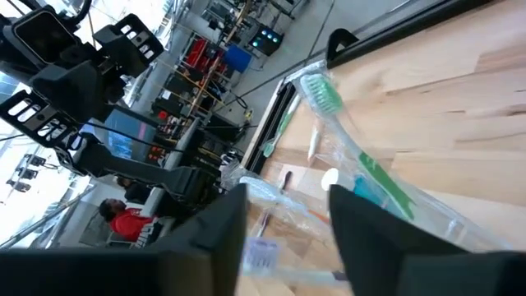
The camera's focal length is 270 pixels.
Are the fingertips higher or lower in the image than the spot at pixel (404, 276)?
Higher
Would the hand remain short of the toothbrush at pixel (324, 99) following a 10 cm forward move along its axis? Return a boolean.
False
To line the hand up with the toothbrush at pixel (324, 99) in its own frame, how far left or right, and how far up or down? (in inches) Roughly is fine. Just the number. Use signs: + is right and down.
(1, -1)
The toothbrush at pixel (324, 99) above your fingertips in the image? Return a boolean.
True
